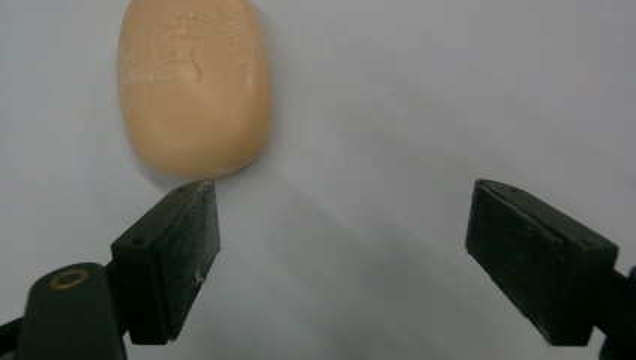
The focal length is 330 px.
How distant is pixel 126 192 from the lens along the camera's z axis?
0.129 metres

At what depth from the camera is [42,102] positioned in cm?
13.9

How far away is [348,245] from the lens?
0.413ft

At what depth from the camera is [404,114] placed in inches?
5.61

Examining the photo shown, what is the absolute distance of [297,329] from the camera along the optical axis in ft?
0.383

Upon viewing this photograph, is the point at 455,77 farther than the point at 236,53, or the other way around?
the point at 455,77

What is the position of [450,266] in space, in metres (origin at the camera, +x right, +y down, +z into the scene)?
(0.051, 0.033, 0.124)

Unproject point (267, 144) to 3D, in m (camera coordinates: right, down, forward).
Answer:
(-0.021, -0.015, 0.137)

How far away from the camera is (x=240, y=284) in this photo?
121mm

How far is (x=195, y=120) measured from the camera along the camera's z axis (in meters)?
0.112

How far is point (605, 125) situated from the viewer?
14.4 cm

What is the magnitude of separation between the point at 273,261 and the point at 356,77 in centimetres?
8.8

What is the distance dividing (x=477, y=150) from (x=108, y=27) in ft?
0.580

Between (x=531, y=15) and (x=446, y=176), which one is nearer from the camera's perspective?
(x=446, y=176)

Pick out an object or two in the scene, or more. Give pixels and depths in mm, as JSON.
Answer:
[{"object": "soap bar", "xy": [192, 86], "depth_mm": 113}]

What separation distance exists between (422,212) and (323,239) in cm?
4.1

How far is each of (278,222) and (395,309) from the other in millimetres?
54
